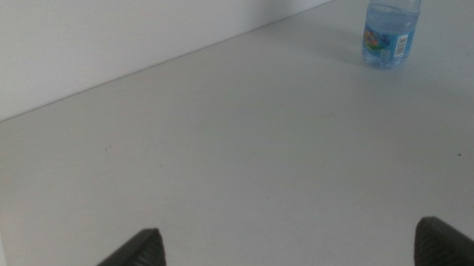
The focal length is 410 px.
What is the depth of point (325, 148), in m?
0.495
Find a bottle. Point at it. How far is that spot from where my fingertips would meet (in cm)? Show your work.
Where the fingertips would meet: pixel (298, 247), depth ~ 11.9 cm
Bottle: pixel (391, 25), depth ~ 52.4 cm
Ahead = object depth - fingertip depth = 52.4 - 11.9 = 40.5 cm
Right of the fingertips ~ 13.1 cm
Down from the fingertips ~ -18.6 cm
Distance = sqrt(ahead**2 + right**2 + down**2) = sqrt(40.5**2 + 13.1**2 + (-18.6)**2) = 46.5 cm
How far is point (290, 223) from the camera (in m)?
0.433
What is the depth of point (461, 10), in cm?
66.0
